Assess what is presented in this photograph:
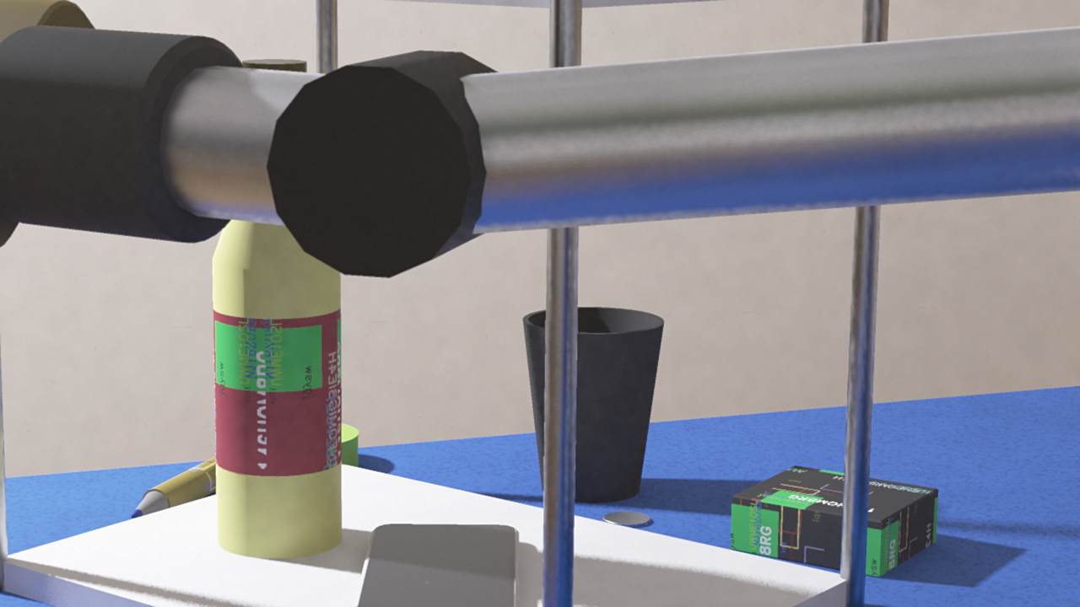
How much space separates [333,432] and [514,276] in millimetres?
2630

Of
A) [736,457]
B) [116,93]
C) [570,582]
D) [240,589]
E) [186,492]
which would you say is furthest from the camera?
[736,457]

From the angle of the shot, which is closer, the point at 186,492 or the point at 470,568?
the point at 470,568

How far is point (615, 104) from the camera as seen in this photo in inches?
22.99

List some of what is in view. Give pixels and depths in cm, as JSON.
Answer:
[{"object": "cup", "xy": [603, 396], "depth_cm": 114.3}, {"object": "box", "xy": [812, 519], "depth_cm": 105.2}]

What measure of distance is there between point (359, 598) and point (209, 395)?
269.6 centimetres

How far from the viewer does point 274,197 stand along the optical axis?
59.0 centimetres

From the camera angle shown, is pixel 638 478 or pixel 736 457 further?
pixel 736 457

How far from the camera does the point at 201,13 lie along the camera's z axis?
3465 millimetres

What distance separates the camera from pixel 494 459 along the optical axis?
1248mm

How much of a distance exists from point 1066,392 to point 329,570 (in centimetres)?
63.5

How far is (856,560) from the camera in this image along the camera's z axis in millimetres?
986

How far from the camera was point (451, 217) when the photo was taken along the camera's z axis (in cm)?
57.7

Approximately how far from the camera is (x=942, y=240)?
3779 mm

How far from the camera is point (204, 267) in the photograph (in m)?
3.542

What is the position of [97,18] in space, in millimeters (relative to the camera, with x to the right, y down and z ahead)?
(-708, -456, 3436)

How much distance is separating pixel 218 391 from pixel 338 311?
6.8cm

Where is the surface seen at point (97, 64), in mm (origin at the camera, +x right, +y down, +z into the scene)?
(-130, -70, 631)
